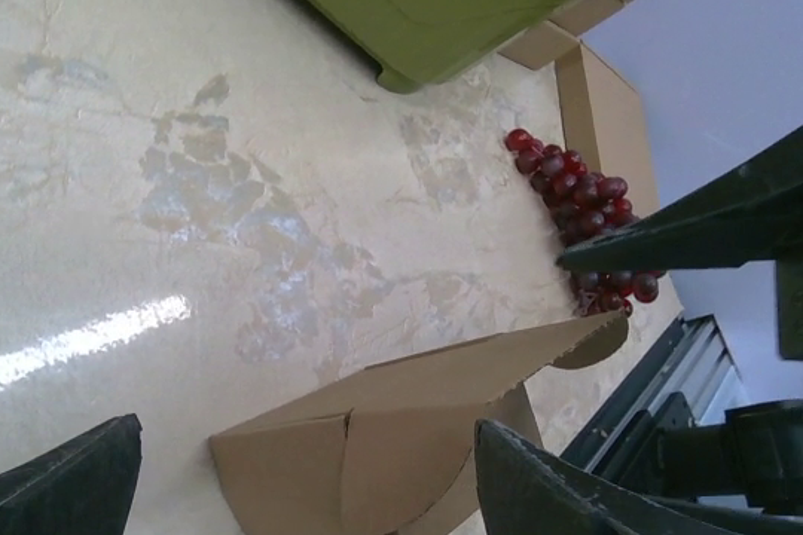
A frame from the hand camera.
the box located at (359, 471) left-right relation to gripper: right
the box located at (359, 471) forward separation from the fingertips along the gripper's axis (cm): 1.4
